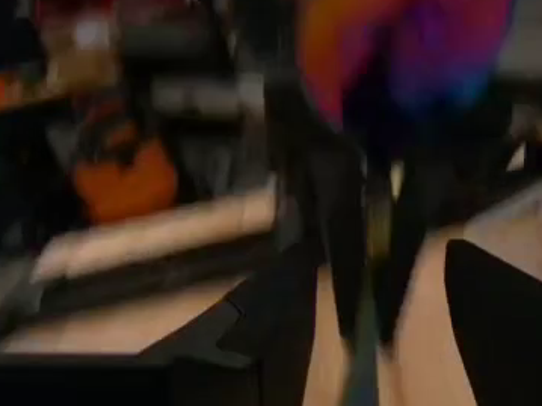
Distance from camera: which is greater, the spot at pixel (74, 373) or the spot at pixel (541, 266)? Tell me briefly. Probably the spot at pixel (541, 266).
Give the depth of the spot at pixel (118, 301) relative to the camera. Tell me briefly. It's 57.3 centimeters away.
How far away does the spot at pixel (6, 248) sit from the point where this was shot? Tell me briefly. Roughly 277.5 centimeters.
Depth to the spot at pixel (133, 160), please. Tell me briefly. 248.3 centimeters, roughly.
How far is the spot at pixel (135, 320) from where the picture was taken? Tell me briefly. I'd estimate 53.9 centimeters.
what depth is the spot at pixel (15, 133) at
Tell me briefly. Its depth is about 292.3 centimeters.
